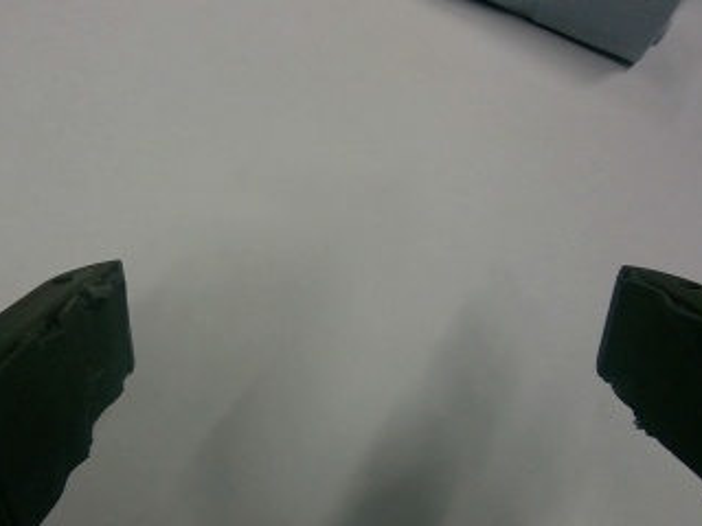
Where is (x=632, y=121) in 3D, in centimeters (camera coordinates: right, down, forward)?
(12.1, -6.1, 21.3)

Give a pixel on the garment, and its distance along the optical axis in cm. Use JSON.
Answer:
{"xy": [602, 23], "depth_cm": 22.2}

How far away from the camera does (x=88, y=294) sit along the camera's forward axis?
7.4 cm

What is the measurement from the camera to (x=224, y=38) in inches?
8.15

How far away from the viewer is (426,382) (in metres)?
0.14

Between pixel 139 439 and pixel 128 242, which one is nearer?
pixel 139 439

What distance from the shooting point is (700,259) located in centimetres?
17.7

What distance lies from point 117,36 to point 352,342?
16.9 cm

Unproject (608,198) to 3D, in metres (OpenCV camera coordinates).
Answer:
(0.097, -0.025, 0.186)

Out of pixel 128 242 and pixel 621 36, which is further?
pixel 621 36

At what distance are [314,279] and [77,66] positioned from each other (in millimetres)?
136

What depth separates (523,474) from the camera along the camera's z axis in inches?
5.01

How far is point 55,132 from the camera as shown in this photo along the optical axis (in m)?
0.17

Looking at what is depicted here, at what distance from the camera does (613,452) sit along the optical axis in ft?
0.44

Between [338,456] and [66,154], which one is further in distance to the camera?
[66,154]

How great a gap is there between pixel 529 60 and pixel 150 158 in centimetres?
17.6

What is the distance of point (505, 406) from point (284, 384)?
0.205 feet

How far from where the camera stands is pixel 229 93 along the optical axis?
189mm
